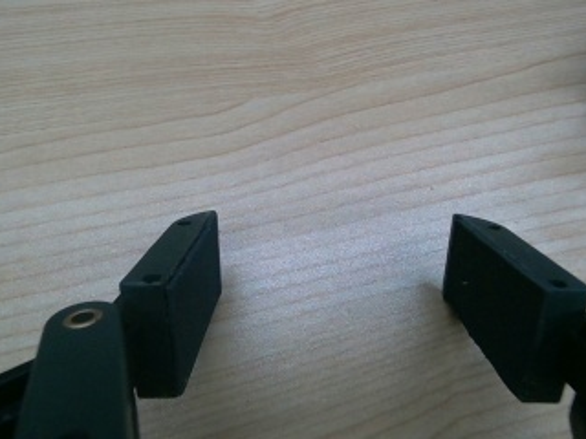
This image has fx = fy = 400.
Prompt: How far back from the lens is the spot at pixel (381, 363) (millimetres)?
Response: 101 millimetres

Prompt: Tell me the distance between the spot at pixel (530, 107) and the spot at pixel (381, 363). (Unit: millimetres)
Response: 110 millimetres

Prompt: Figure out the depth difference between the spot at pixel (379, 216) and the closer spot at pixel (136, 364)
(Unit: millimetres)
Response: 54 millimetres

Prompt: What is the distance between the camera and the spot at pixel (193, 194) (millimetres)?
Response: 126 millimetres

Prompt: Say the depth of the spot at pixel (286, 167). (Unit: millimetres)
Response: 131 millimetres

Prompt: Estimate the camera's range to the spot at pixel (530, 107). (Unit: millimetres)
Response: 144 millimetres

